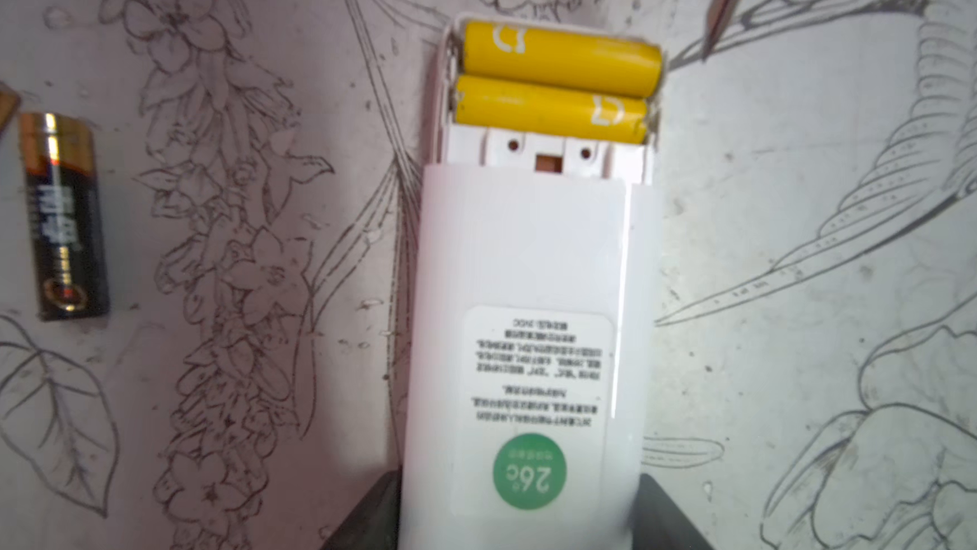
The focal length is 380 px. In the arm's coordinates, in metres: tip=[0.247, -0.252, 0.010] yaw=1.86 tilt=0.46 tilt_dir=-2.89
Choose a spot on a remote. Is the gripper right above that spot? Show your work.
Remote: pixel (523, 272)
Going straight down, the gripper lands at: (512, 499)
Offset right in the picture: about 0.002 m
Offset up in the picture: about 0.053 m
Picture right, in the arm's axes = (cos(yaw), sin(yaw)) = (cos(1.86), sin(1.86)) = (-0.285, 0.958)
Picture up, in the arm's axes = (-sin(yaw), cos(yaw)) = (-0.958, -0.285)
Move = offset right * picture right + offset up * picture up = 0.002 * (-0.285, 0.958) + 0.053 * (-0.958, -0.285) = (-0.051, -0.013) m
New position = tip + move = (0.247, -0.252) + (-0.051, -0.013) = (0.196, -0.265) m
Length of the move = sqrt((-0.051)^2 + (-0.013)^2) = 0.053 m
Lined up (within 0.02 m)? 0.053 >= 0.02, so no
